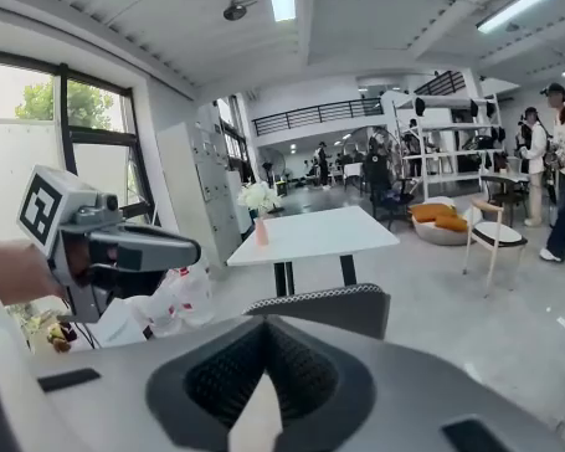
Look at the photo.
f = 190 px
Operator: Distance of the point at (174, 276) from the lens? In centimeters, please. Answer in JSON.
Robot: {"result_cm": 138}
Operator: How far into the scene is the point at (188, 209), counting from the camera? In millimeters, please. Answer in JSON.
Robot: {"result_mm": 1925}
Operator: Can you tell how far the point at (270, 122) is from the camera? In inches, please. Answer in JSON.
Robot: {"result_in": 161}
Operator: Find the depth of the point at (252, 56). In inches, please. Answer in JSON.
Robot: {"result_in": 84}
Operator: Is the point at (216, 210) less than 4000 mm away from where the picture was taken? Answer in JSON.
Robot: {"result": true}
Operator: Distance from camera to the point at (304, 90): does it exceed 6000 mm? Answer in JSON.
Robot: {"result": false}
